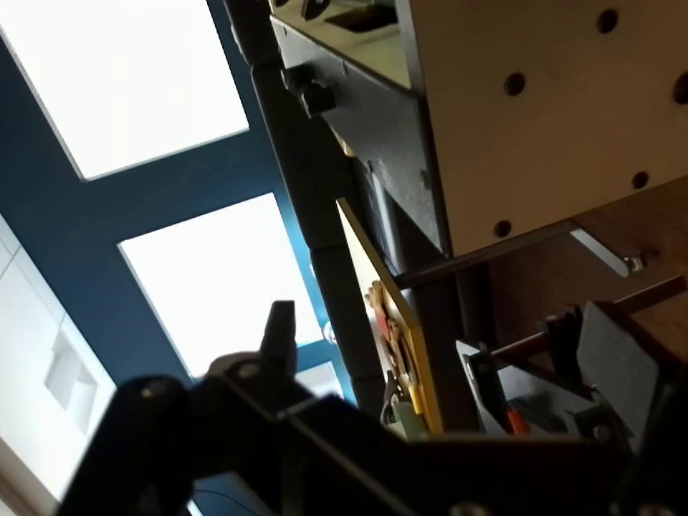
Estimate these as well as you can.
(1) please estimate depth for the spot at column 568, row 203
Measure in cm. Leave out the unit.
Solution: 39.2
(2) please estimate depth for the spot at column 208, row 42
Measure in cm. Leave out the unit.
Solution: 320.2
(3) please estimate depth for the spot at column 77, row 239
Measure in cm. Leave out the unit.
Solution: 364.2
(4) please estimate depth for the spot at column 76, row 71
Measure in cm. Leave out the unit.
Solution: 313.2
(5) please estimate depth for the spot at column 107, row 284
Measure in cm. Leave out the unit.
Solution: 384.7
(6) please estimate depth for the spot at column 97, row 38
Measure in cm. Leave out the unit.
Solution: 307.2
